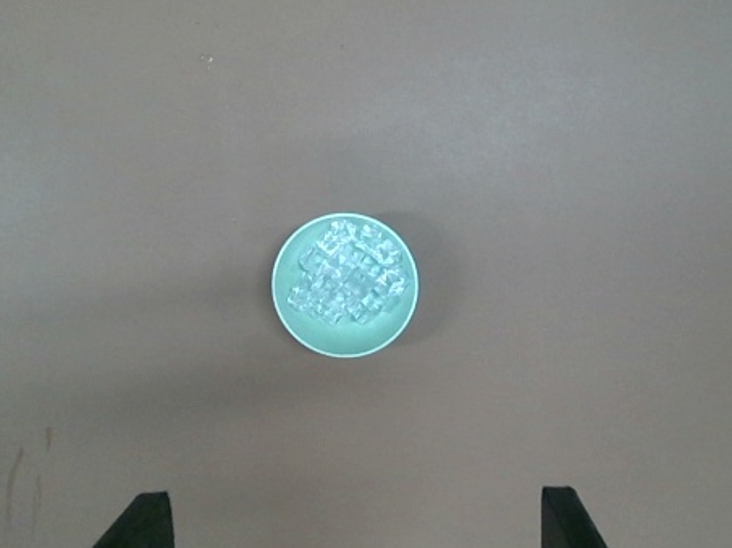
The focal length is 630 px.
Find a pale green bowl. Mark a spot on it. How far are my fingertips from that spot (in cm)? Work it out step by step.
Where the fingertips would meet: pixel (358, 500), depth ≈ 16.4 cm
Pale green bowl: pixel (348, 338), depth ≈ 60.6 cm
Ahead = object depth - fingertip depth = 60.6 - 16.4 = 44.2 cm
Right of the fingertips ≈ -3.9 cm
Down from the fingertips ≈ 0.4 cm
Straight-line distance = √(ahead² + right² + down²) = √(44.2² + (-3.9)² + 0.4²) = 44.4 cm
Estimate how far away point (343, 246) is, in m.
0.601
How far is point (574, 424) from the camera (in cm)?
65.1
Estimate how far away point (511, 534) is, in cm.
66.7
